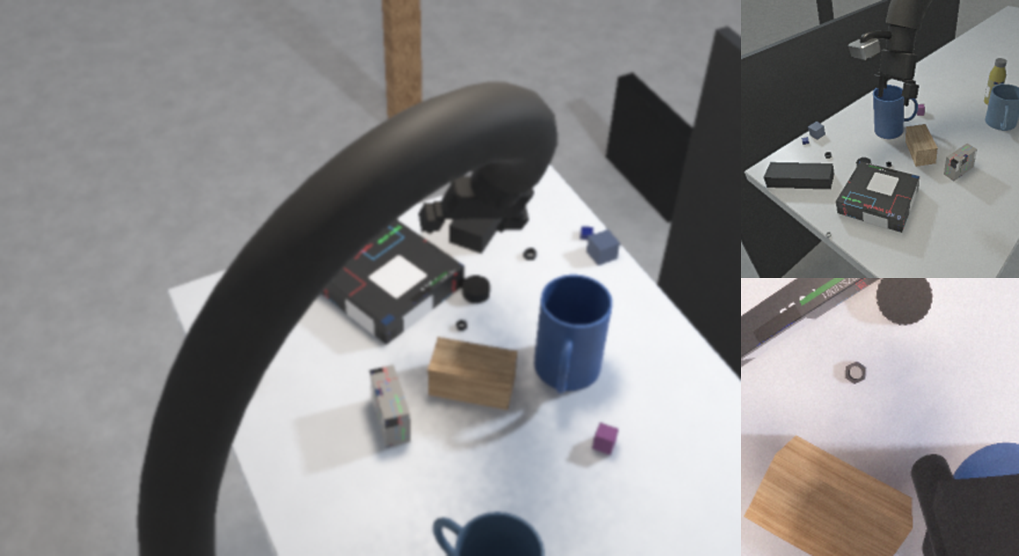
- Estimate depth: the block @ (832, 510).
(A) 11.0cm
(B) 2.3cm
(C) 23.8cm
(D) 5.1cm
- (C)
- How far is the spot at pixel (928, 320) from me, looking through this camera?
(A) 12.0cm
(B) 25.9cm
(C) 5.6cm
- (B)
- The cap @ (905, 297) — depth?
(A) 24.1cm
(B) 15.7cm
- (A)
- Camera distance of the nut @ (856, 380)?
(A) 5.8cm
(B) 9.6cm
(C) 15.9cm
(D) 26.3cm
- (D)
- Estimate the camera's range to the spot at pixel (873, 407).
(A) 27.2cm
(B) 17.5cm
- (A)
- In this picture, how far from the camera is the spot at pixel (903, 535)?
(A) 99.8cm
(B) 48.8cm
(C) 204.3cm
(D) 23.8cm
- (D)
